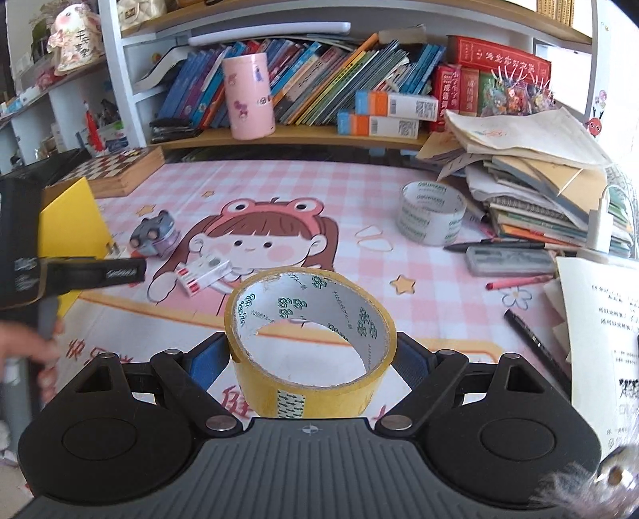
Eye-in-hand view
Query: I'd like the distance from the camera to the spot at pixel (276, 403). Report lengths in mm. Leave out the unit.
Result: 98
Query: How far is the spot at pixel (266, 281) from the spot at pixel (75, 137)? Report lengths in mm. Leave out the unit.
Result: 1027
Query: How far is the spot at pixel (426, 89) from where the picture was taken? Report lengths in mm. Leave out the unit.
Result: 447
